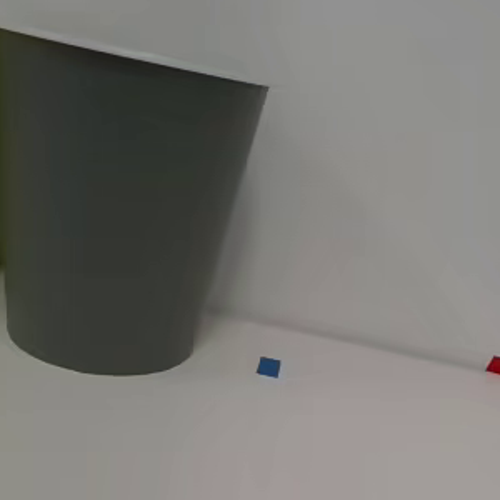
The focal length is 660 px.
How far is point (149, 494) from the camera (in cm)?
37.8
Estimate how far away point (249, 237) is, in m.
0.650
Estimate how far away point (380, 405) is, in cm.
55.8
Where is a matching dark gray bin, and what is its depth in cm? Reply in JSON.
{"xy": [115, 209], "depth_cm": 44.0}
